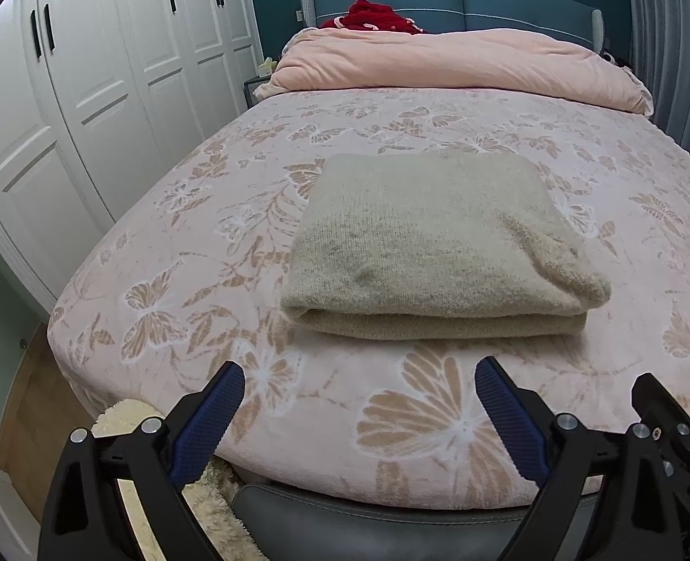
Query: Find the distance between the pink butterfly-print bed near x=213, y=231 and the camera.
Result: About 0.365m.
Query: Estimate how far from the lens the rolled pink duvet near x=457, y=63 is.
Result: About 0.759m.
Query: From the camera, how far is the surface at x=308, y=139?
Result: About 0.551m.
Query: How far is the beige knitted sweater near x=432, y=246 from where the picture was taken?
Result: About 0.205m.
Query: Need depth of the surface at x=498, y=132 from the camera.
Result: About 0.510m.
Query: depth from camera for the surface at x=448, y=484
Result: About 0.162m.
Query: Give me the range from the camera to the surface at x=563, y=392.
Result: About 0.173m.
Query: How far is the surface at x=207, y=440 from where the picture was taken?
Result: About 0.078m.
